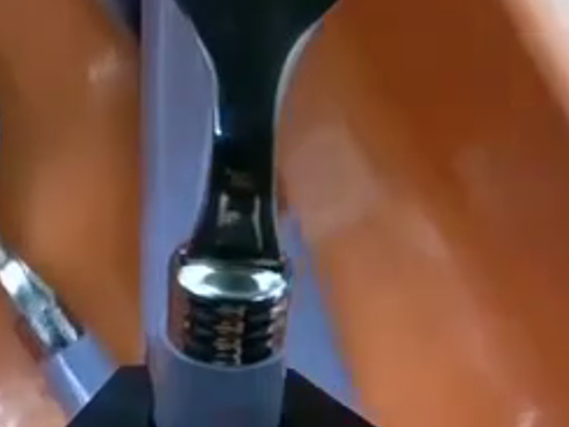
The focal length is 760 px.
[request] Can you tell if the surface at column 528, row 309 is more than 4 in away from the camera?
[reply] yes
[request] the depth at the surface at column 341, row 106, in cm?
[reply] Somewhere near 15.6 cm.
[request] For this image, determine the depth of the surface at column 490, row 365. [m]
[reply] 0.166 m.
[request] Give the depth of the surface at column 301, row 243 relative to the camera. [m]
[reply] It's 0.154 m away.
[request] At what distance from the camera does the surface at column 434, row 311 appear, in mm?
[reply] 163 mm.
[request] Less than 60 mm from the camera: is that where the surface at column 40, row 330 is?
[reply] no
